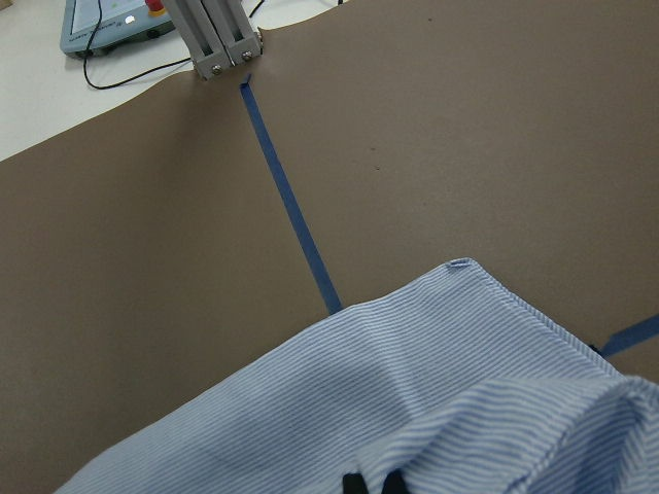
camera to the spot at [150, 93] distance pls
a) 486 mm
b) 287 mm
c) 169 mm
a

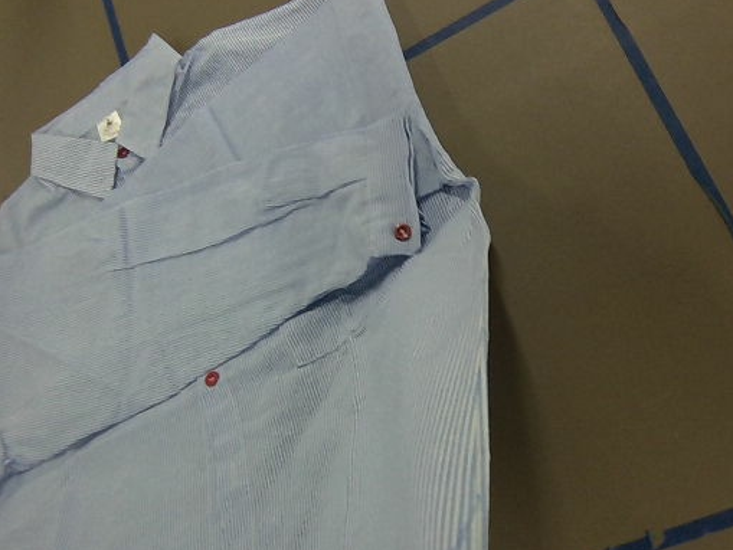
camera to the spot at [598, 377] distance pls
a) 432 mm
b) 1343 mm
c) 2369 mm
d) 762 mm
a

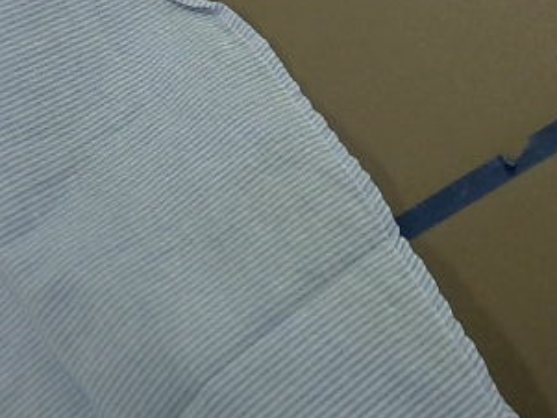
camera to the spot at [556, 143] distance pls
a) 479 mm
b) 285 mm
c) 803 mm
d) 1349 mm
b

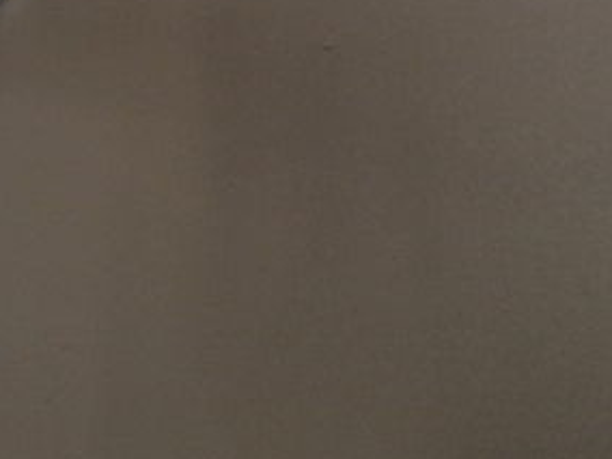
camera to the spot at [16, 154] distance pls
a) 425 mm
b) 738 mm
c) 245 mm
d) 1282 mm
a

